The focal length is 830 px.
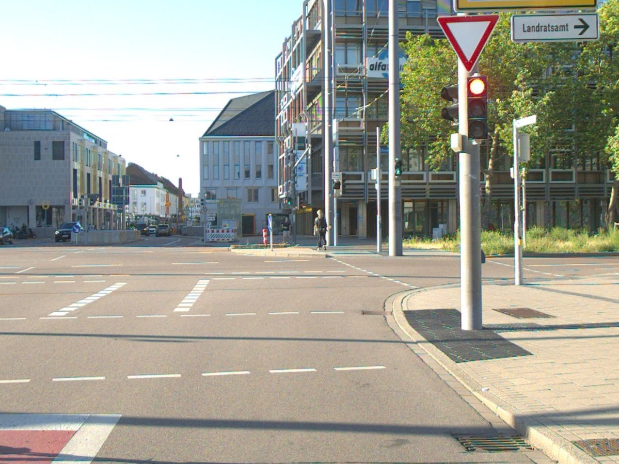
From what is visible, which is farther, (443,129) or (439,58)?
(443,129)

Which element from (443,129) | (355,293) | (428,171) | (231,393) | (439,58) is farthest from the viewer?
(428,171)

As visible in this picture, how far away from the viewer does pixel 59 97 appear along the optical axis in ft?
118

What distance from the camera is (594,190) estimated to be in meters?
68.9

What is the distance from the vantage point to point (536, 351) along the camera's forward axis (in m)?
9.15

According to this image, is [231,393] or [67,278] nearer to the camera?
[231,393]

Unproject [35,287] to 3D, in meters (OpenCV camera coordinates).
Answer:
(-6.06, 1.17, 18.35)

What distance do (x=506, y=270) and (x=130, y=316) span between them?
1374cm

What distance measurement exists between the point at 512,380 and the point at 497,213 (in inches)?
2585

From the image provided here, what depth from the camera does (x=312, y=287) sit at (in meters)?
18.1

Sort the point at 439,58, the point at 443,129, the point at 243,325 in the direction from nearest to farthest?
the point at 243,325 < the point at 439,58 < the point at 443,129

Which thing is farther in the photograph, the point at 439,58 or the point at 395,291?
the point at 439,58

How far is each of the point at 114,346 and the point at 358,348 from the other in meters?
2.87

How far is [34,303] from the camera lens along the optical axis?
577 inches

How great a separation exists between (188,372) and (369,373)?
1.78 metres

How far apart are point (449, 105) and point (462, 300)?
46715 mm

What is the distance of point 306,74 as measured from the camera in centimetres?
6697

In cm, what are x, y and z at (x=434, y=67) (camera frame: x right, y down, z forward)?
(878, -1104, 5854)

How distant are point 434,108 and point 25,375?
186 feet

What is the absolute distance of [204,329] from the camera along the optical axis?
11240mm

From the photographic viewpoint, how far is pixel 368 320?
40.8 feet

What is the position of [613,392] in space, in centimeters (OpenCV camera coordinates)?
(259, 130, 717)

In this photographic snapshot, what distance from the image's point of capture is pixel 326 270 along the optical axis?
2309 cm
